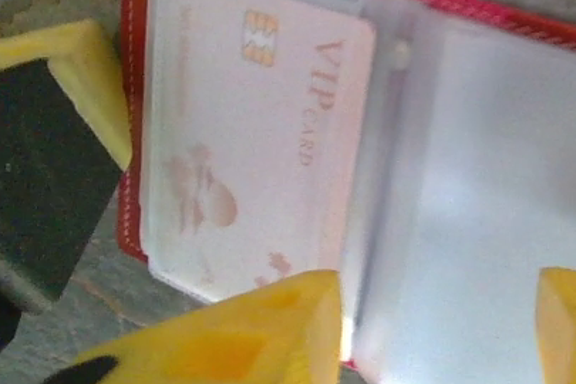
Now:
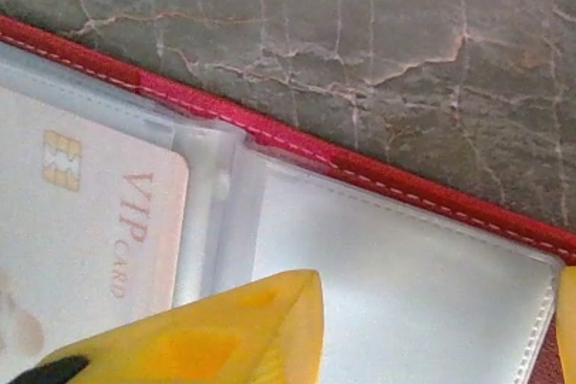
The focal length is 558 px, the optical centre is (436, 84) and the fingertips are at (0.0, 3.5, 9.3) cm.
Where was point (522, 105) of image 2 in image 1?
out of view
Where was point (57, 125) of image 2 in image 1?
[257, 5]
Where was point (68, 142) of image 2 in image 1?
[266, 20]
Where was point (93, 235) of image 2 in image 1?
[284, 106]
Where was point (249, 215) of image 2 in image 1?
[428, 80]
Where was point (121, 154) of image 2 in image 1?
[313, 26]
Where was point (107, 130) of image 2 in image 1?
[301, 5]
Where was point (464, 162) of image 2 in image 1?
out of view
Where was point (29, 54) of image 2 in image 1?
out of view
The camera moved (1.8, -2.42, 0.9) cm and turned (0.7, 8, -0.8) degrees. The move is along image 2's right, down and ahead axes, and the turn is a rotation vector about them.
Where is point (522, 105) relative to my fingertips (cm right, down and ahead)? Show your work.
In image 1: out of view, so can't triangulate
Depth ≈ 9.2 cm
Right of the camera = (x − centre x) × depth / focal length = (522 − 436) × 9.2 / 558 = 1.4 cm
Down from the camera = (y − centre y) × depth / focal length = (105 − 84) × 9.2 / 558 = 0.3 cm
From the fingertips = (right, down, depth) − fingertips = (1.4, 0.3, 9.2) − (0.0, 3.5, 9.3) = (1.4, -3.2, -0.1) cm
Between the fingers? no
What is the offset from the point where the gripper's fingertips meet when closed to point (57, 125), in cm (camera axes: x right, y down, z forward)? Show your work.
In image 1: (257, 5)
Lens distortion: small
With the camera's turn undone = (257, 5) rotated by (-0.7, -8, 0.8) degrees = (168, 4)
Parallax in y = 4 − 125 = -121 px
Pixels from centre = 4 − 84 = -80 px
Depth = (focal length × move down − pixels from centre × move ahead) / parallax = (558 × (-2.42) − (-80) × 0.9) / (-121) = (-1350.36 − (-72)) / (-121) = -1278.36 / (-121) = 10.6 cm
Right of the camera = (x − centre x) × depth / focal length = (57 − 436) × 10.6 / 558 = -7.2 cm
Down from the camera = (y − centre y) × depth / focal length = (125 − 84) × 10.6 / 558 = 0.8 cm
From the fingertips = (right, down, depth) − fingertips = (-7.2, 0.8, 10.6) − (0.0, 3.5, 9.3) = (-7.2, -2.7, 1.3) cm
Between the fingers? no
